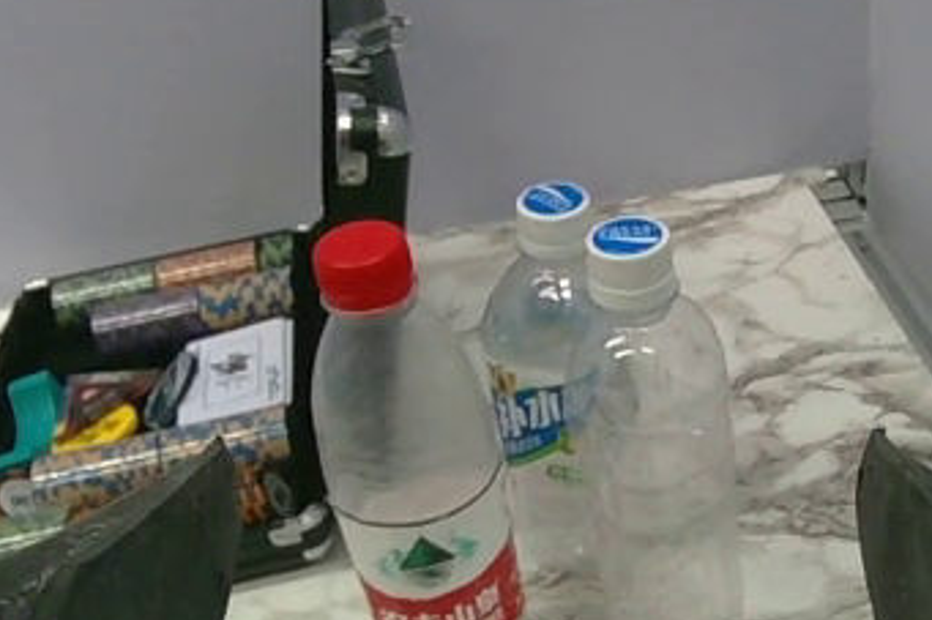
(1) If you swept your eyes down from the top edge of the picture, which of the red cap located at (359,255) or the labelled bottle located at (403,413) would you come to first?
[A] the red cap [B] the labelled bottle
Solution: [A]
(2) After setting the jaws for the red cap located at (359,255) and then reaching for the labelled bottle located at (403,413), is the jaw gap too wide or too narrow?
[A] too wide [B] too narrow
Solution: [B]
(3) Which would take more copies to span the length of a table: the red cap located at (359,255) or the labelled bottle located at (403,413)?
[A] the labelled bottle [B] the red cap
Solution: [B]
